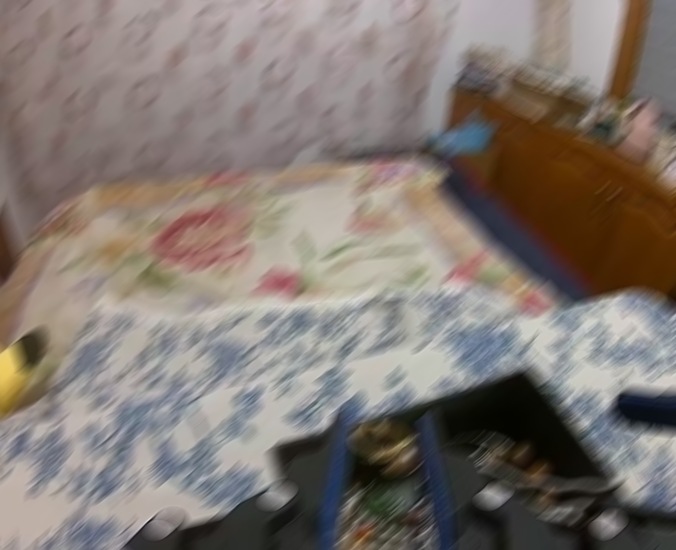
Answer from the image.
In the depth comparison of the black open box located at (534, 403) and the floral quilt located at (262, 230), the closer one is the black open box.
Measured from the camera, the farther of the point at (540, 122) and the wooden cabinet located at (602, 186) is the point at (540, 122).
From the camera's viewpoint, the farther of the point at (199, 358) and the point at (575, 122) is the point at (575, 122).
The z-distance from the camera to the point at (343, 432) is 10.6 cm.
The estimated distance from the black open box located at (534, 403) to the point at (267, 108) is 186.2 cm.
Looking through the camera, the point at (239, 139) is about 177.8 cm away.
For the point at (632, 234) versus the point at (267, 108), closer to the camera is the point at (632, 234).
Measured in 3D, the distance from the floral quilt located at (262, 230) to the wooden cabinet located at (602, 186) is 120.4 cm.
